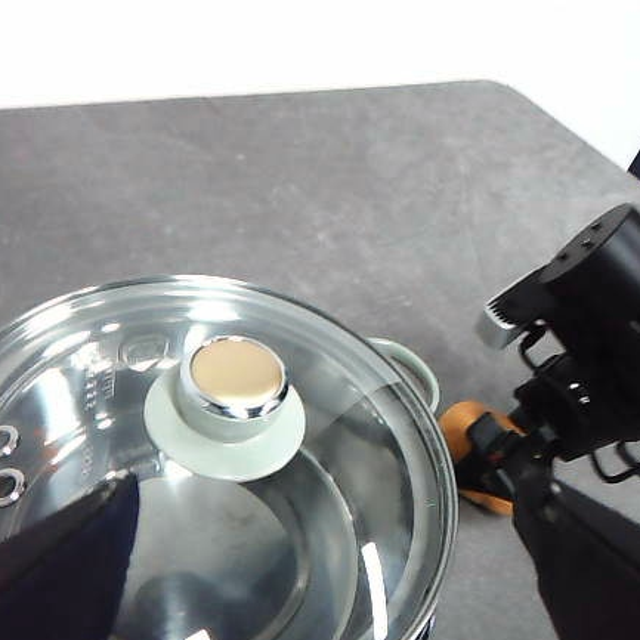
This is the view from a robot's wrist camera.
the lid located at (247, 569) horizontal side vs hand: left
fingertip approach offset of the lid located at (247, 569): 22.8 cm
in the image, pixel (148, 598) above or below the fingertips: below
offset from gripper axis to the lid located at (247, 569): left: 5.0 cm and down: 19.8 cm
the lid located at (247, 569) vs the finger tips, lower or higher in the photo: lower
